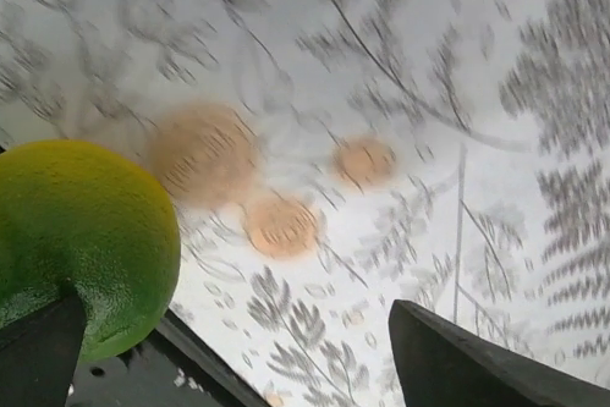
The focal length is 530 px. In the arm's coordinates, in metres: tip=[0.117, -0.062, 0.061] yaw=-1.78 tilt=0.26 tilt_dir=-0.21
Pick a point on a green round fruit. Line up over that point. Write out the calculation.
Green round fruit: pixel (56, 246)
Where the gripper would land: (235, 208)
Gap right in the image ≈ -0.047 m
Gap up in the image ≈ 0.020 m (as if seen from straight overhead; perspective puts the point's pixel below the landing spot)
Image right, in the arm's axes = (cos(yaw), sin(yaw)) = (cos(-1.78), sin(-1.78)) = (-0.208, -0.978)
Image up, in the arm's axes = (-sin(yaw), cos(yaw)) = (0.978, -0.208)
Move = gap right × image right + gap up × image up = -0.047 × (-0.208, -0.978) + 0.020 × (0.978, -0.208) = (0.029, 0.042) m
New position = tip + move = (0.117, -0.062) + (0.029, 0.042) = (0.146, -0.020) m
Length of the move = √(0.029² + 0.042²) = 0.051 m
Lined up before the move (within 0.02 m)? 0.051 ≥ 0.02, so no
